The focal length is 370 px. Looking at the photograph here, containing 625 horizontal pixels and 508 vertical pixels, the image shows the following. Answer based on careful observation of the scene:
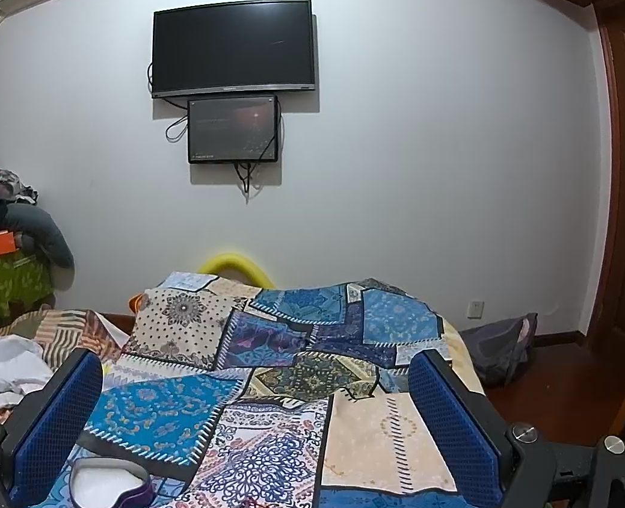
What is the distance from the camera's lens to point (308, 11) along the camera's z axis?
1.392 meters

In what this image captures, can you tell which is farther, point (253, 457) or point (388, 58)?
point (388, 58)

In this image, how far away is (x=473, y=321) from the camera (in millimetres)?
1843

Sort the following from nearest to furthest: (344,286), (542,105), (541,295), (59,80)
(344,286) < (59,80) < (542,105) < (541,295)

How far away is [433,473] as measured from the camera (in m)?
0.373

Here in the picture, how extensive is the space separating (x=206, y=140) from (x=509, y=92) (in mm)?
1506

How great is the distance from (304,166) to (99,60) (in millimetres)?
1169

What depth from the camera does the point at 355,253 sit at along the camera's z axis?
5.662ft

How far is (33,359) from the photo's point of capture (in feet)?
2.772

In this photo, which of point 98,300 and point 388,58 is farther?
point 98,300

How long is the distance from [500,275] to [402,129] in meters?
0.904

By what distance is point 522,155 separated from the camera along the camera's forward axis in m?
1.639

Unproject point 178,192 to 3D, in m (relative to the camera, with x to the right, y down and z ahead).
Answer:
(-0.612, -0.285, 1.624)

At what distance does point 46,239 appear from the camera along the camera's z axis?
1462 mm

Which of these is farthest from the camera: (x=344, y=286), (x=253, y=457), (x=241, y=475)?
(x=344, y=286)

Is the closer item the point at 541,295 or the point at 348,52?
the point at 348,52

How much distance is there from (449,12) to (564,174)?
3.379 feet

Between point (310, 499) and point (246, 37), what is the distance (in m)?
1.637

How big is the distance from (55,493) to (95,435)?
4.56 inches

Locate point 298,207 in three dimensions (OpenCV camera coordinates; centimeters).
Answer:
(-6.1, -20.6, 166.5)

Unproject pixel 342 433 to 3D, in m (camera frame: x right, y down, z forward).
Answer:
(0.047, 0.235, 0.450)

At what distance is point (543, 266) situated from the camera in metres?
1.787

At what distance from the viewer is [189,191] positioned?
1626mm
